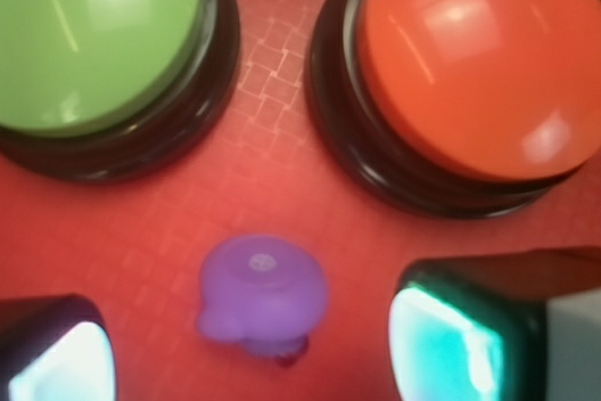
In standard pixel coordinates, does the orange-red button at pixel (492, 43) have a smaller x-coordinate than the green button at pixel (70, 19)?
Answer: no
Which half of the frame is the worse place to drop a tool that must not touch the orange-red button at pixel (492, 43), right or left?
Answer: right
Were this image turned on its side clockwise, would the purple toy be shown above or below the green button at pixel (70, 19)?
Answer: below
